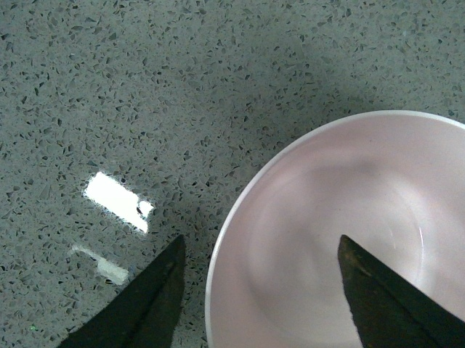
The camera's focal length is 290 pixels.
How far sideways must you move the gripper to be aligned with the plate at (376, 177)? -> 59 millimeters right.
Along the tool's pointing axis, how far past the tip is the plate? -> 40 millimeters.
